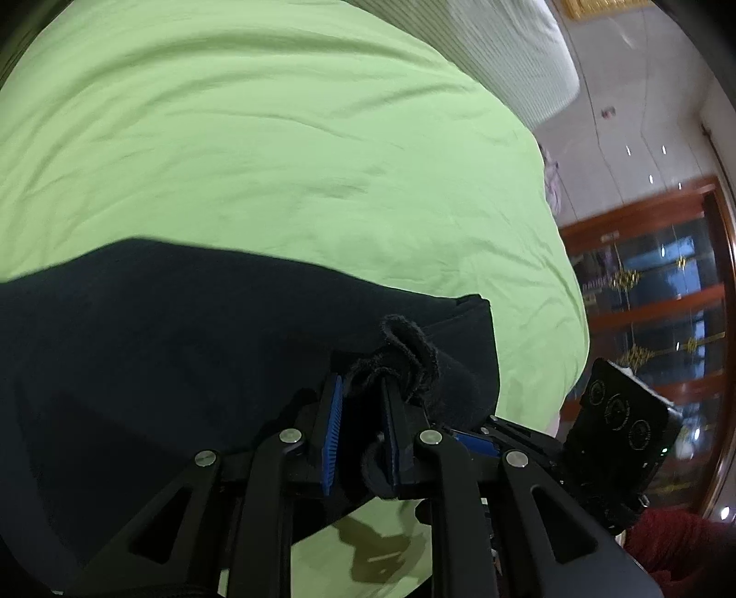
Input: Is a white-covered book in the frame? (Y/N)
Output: N
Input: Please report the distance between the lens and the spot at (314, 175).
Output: 200mm
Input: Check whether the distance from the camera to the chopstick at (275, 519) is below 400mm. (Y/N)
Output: not in frame
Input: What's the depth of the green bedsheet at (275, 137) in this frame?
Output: 187mm
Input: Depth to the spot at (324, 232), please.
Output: 192mm
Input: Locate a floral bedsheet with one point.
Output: not found
